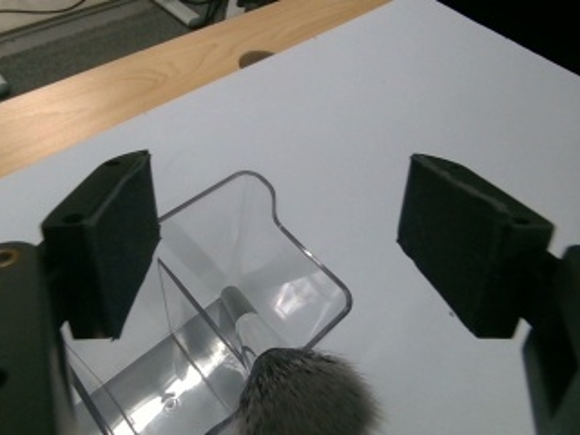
1. Quick one: point (426, 144) or the makeup brush at pixel (305, 396), which is farther out from the camera?
point (426, 144)
2. Could you estimate how much farther point (484, 164) is from the camera than point (544, 359)?
The gap is 25.8 cm.
3. Distance from camera to point (421, 379): does it exceed 11 cm?
Yes.
4. How much more depth does point (417, 104) have than point (120, 294)?
27.5 cm more distance.
5. What's the distance from my viewpoint to point (238, 124)?
That's 30.7 cm.
6. Tell me how far it is between the makeup brush at pixel (305, 396) and point (238, 124).
Approximately 25.9 cm.
